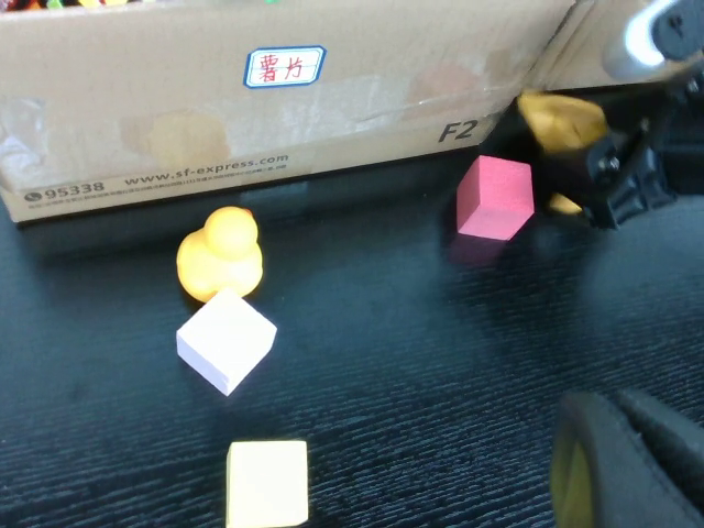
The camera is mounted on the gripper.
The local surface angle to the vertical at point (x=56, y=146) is 4 deg.
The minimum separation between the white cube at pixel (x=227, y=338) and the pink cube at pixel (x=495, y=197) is 154 mm.
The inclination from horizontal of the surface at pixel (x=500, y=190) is 4 deg.
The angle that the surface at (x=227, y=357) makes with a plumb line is 86 deg.
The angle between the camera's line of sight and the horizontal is 59 deg.
